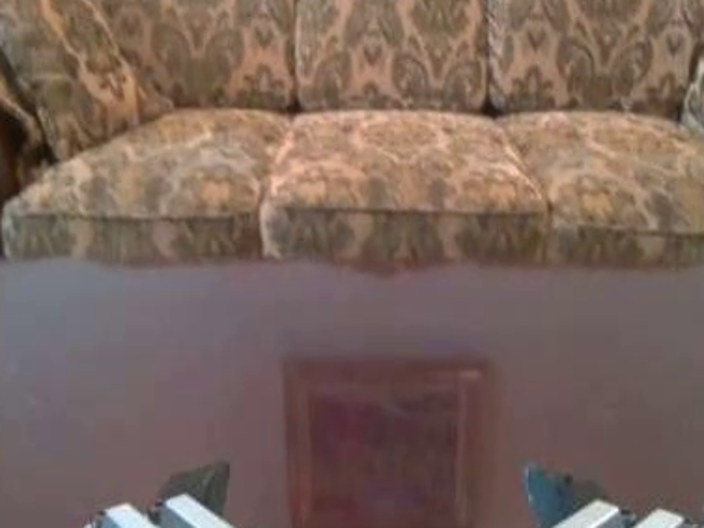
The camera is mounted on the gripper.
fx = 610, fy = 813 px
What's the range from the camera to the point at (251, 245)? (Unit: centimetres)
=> approx. 122.4cm
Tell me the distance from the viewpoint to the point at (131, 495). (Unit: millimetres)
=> approx. 495mm
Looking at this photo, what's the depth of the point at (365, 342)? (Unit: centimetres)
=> approx. 68.5cm
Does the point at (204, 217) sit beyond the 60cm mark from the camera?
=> yes
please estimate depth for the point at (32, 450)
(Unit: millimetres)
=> approx. 537mm
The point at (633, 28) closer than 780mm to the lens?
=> no
